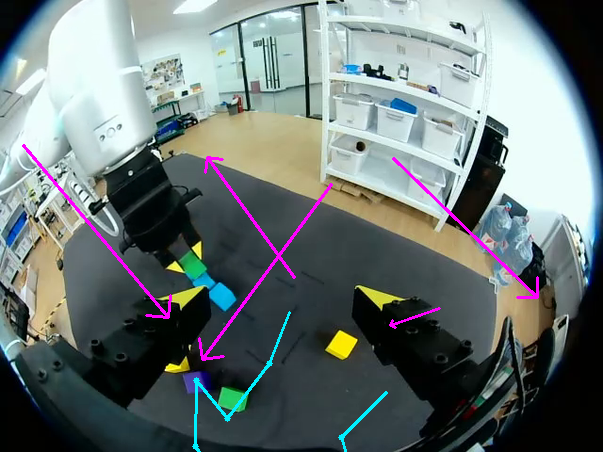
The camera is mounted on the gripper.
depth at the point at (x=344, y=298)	0.29 m
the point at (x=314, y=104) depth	2.79 m
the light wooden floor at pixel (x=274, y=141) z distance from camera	2.33 m
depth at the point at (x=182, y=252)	0.26 m
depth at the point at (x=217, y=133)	2.74 m
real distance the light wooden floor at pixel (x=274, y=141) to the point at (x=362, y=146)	1.35 m
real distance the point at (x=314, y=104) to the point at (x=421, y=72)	2.07 m
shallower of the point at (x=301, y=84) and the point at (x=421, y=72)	the point at (x=421, y=72)
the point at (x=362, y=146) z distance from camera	1.26 m
